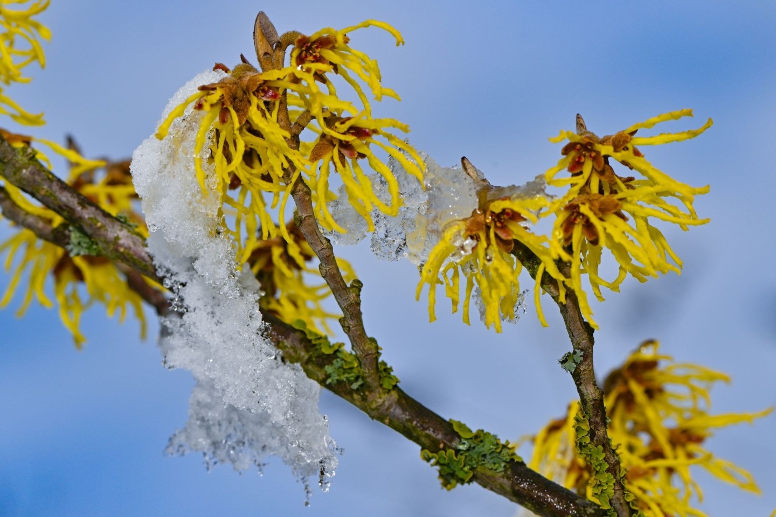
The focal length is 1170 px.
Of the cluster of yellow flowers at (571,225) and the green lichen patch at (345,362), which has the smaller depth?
Between the cluster of yellow flowers at (571,225) and the green lichen patch at (345,362), the one that comes first in depth is the cluster of yellow flowers.

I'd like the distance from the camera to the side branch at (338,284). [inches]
The z-distance from the camera to the side branch at (338,284) is 8.0 inches.

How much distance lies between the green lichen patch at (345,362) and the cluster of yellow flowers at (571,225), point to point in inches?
Between the green lichen patch at (345,362) and the cluster of yellow flowers at (571,225), the distance is 2.2 inches.

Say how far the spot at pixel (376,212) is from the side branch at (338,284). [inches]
The Euclidean distance from the spot at pixel (376,212) to the side branch at (338,284) measures 0.6 inches.

